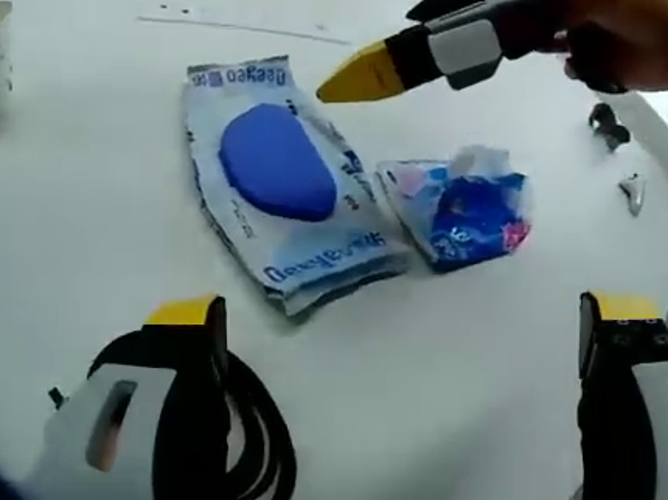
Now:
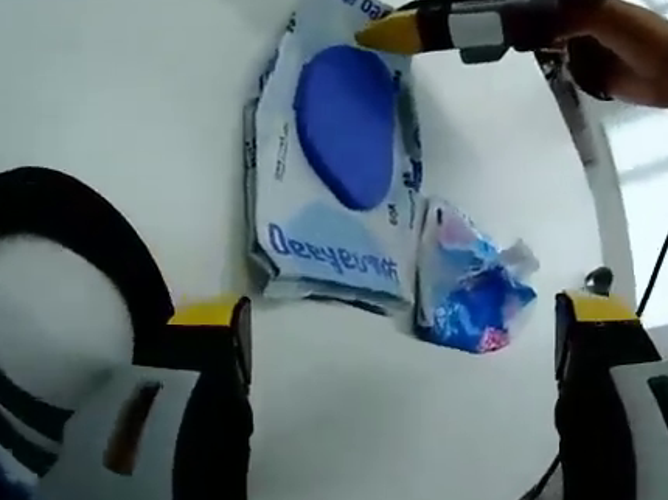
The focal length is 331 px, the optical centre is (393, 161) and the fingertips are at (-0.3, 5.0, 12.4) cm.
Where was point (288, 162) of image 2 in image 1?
[250, 222]
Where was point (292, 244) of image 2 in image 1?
[286, 271]
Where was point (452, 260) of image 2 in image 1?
[420, 200]
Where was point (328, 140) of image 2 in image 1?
[271, 188]
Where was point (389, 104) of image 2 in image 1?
[299, 129]
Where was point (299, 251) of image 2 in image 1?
[293, 272]
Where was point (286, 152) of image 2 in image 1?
[245, 217]
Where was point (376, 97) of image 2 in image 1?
[286, 131]
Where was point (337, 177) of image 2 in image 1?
[294, 207]
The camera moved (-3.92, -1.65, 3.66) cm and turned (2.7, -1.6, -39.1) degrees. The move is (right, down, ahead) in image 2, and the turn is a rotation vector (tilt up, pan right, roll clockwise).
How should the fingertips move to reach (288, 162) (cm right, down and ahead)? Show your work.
In image 1: (250, 222)
Lens distortion: too large to triangulate
Depth by eye: about 15.1 cm
Right of the camera: about -5.0 cm
Down from the camera: about 0.1 cm
From the fingertips = (right, down, depth) - fingertips = (-5.0, 0.1, 15.1) - (-0.3, 5.0, 12.4) = (-4.7, -4.9, 2.7) cm
Between the fingers? no
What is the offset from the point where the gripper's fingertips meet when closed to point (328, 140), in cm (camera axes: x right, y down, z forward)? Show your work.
In image 1: (271, 188)
Lens distortion: too large to triangulate
Depth by eye: about 17.1 cm
Right of the camera = (x - centre x) * depth / focal length = (328 - 393) * 17.1 / 331 = -3.4 cm
Down from the camera = (y - centre y) * depth / focal length = (140 - 161) * 17.1 / 331 = -1.1 cm
From the fingertips = (right, down, depth) - fingertips = (-3.4, -1.1, 17.1) - (-0.3, 5.0, 12.4) = (-3.1, -6.1, 4.7) cm
Between the fingers? no
